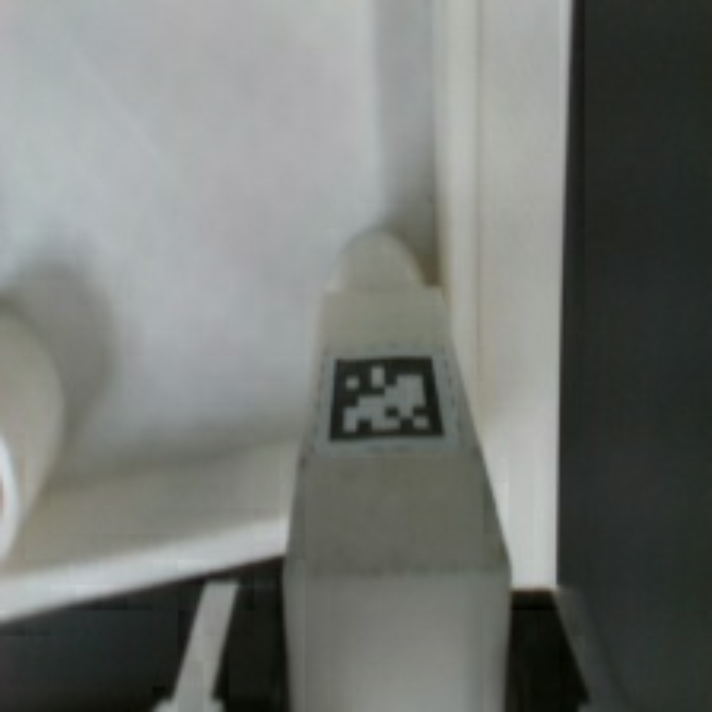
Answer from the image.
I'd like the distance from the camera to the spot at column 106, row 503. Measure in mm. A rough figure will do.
155
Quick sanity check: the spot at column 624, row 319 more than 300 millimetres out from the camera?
no
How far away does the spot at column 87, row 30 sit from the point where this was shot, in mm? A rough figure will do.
129
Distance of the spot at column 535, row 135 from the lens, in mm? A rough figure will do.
114
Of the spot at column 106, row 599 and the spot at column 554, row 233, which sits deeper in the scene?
spot at column 106, row 599
